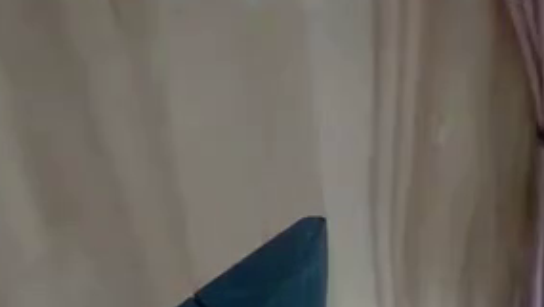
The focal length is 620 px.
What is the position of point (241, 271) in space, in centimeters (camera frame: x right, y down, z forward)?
(-0.4, 1.6, 8.5)

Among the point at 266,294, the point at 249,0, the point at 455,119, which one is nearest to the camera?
the point at 266,294

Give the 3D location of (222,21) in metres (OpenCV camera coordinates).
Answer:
(-0.011, -0.032, 0.154)

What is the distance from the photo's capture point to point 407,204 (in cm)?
18.5

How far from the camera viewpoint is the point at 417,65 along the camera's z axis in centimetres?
16.3

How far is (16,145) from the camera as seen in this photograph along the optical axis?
165 millimetres

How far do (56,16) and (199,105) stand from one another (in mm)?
38

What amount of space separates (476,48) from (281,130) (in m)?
0.058

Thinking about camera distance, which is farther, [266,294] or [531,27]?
[531,27]

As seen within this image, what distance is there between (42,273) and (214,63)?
7.7cm

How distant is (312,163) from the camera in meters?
0.175

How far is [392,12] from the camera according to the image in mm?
156

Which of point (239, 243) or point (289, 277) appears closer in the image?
point (289, 277)

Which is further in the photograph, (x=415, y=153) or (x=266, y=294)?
(x=415, y=153)

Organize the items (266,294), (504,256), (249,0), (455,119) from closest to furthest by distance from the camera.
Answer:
(266,294) → (249,0) → (455,119) → (504,256)

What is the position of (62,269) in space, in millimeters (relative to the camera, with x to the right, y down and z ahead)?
(-56, 32, 184)

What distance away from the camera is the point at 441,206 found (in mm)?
186

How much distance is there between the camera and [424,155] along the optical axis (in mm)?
177

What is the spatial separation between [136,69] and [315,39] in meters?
0.044

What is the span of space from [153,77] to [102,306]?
0.073 metres

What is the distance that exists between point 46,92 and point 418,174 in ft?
0.329

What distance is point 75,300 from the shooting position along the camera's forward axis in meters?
0.190

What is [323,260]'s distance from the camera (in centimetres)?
10.0
